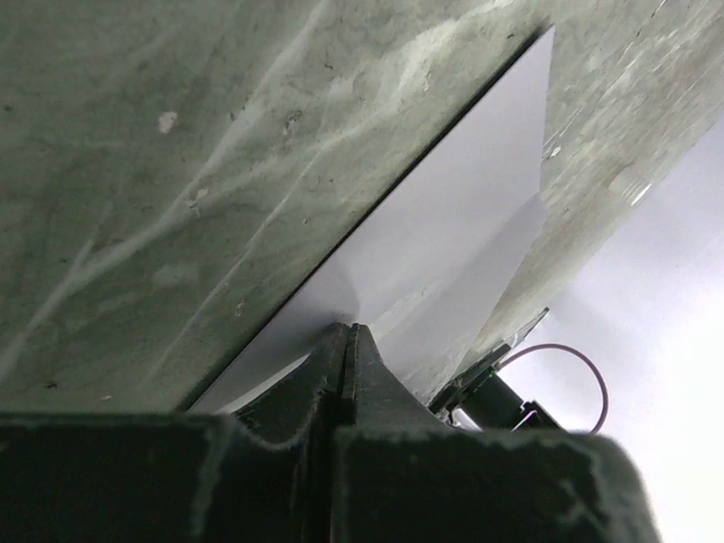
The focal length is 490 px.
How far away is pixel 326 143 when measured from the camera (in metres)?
0.085

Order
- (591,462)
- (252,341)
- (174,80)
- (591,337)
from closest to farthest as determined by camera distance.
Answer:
(591,462) < (174,80) < (252,341) < (591,337)

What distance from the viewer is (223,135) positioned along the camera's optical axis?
0.220 feet

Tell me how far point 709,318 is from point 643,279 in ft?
0.338

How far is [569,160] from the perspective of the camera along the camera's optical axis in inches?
8.34

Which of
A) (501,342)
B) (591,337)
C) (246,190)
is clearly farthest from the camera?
(591,337)

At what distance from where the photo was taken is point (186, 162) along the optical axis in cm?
6.6

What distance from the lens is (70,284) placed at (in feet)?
0.218

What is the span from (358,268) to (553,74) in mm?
76

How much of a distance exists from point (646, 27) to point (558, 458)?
18.1 centimetres

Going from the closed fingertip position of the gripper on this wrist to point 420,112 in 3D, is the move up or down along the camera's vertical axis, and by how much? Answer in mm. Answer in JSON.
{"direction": "up", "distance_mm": 51}

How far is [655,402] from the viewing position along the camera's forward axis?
2.489ft

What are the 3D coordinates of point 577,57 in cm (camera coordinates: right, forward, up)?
(6.1, 13.6, 6.0)

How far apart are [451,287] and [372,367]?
123mm

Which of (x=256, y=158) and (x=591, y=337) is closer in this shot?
(x=256, y=158)

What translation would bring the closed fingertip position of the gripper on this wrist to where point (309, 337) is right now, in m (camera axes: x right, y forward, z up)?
(-0.011, -0.010, 0.000)

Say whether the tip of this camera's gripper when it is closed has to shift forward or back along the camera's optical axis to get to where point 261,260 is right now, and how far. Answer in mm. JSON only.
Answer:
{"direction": "back", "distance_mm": 53}

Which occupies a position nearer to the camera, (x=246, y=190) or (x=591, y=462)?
(x=591, y=462)

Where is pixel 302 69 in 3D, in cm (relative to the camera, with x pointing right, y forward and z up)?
(-0.8, 6.9, 2.8)

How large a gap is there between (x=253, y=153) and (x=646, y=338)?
2.731 feet

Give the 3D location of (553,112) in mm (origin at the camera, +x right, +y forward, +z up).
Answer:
(62, 155, 51)

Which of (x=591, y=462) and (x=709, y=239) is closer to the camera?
(x=591, y=462)

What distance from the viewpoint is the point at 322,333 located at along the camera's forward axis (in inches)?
5.66

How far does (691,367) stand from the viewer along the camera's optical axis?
2.377 feet

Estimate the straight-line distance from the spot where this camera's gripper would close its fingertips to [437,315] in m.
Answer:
0.100

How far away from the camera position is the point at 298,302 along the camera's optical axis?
0.119 m

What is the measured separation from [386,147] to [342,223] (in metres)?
0.019
